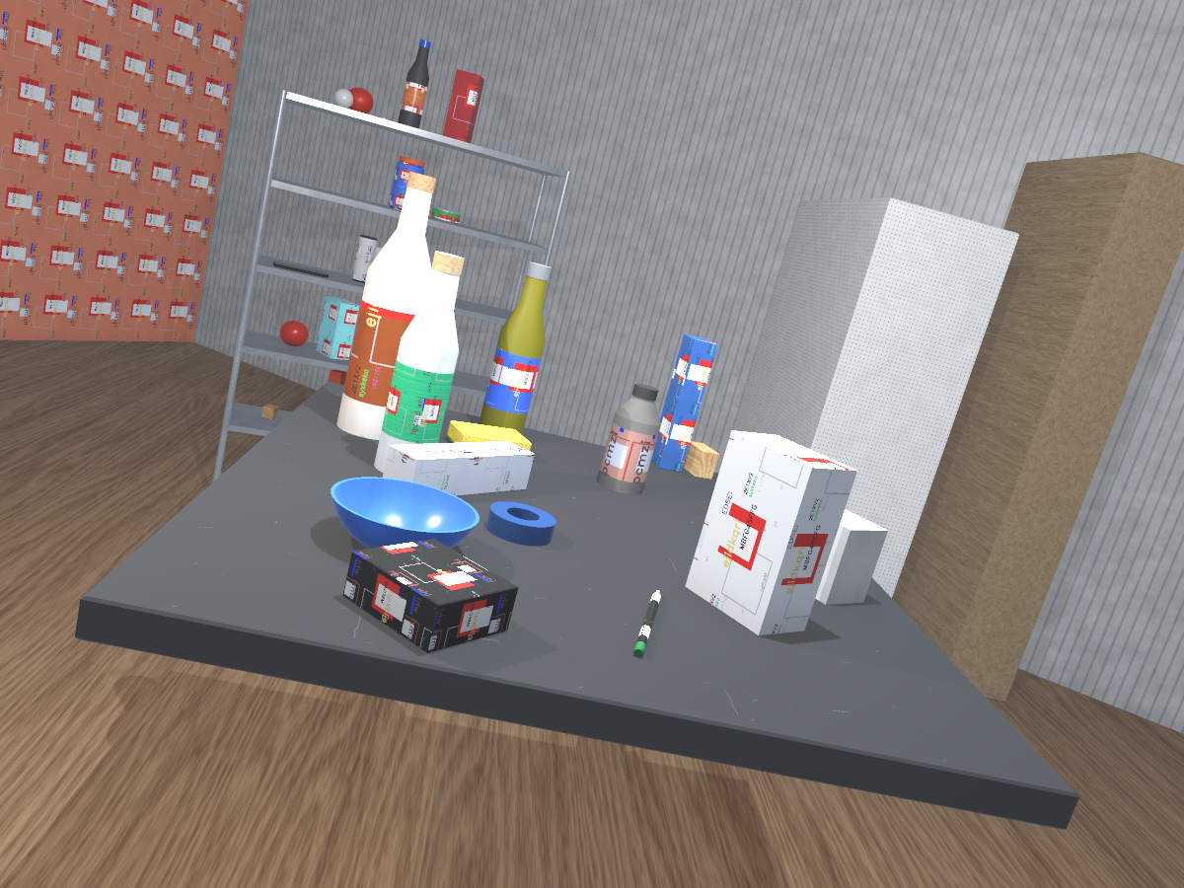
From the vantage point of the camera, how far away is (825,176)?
3.265 metres

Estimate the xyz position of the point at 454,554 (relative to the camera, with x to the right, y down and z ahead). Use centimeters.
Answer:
(-10.3, 8.3, 70.7)

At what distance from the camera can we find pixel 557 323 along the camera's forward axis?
3773mm

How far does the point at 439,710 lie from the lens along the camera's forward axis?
6.440 ft

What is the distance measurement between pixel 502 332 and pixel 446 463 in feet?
1.067

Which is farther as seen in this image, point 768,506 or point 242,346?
point 242,346

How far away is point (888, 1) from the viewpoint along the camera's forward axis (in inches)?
123.02

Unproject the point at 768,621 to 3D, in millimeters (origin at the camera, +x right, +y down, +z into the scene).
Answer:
(150, 151, 802)

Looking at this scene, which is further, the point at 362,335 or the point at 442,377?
the point at 362,335

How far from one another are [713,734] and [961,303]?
7.358ft

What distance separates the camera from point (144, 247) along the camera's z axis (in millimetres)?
4260

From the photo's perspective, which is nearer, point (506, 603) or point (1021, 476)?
point (506, 603)

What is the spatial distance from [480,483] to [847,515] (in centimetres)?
37.8

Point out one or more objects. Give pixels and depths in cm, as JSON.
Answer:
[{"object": "pen", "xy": [647, 625], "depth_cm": 74.3}]

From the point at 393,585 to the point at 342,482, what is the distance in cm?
18.0

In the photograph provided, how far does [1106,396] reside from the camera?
2596mm

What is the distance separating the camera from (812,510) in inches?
31.00

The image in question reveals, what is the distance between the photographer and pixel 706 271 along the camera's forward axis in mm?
3482
